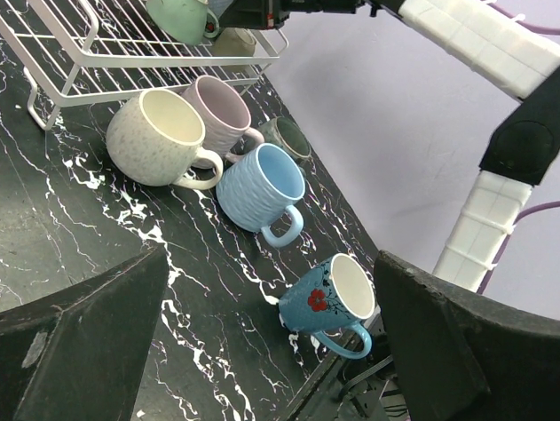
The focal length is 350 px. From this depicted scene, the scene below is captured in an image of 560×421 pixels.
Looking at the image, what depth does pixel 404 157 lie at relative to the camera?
72.8cm

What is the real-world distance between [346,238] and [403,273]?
1.912 ft

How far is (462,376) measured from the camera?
3.09 inches

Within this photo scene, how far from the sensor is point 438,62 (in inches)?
26.26

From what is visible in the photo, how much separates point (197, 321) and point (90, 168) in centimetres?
19.8

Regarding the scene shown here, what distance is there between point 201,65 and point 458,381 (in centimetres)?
43.6

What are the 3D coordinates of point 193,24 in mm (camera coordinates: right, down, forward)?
(-131, -283, 525)

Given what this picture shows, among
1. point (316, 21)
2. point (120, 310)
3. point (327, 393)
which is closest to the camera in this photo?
point (120, 310)

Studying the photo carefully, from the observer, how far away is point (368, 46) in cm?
72.5

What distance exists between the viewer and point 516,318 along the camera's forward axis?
77 millimetres

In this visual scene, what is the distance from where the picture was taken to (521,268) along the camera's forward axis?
66.4cm

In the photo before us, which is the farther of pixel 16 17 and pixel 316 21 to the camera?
pixel 316 21

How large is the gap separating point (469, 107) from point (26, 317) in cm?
74.4

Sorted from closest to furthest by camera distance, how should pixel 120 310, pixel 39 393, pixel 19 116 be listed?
1. pixel 39 393
2. pixel 120 310
3. pixel 19 116

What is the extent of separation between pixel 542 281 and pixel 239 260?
584mm

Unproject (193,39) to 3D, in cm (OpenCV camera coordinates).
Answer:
(-13.7, -26.9, 54.3)

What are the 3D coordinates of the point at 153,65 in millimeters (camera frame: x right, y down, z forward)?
(-133, -152, 362)

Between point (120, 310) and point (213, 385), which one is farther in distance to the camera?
point (213, 385)

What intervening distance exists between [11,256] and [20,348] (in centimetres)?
27.0

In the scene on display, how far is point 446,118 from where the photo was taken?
677 millimetres

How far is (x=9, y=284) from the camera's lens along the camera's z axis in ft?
0.860

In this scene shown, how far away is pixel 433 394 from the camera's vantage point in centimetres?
9.3

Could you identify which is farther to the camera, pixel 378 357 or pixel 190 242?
pixel 378 357
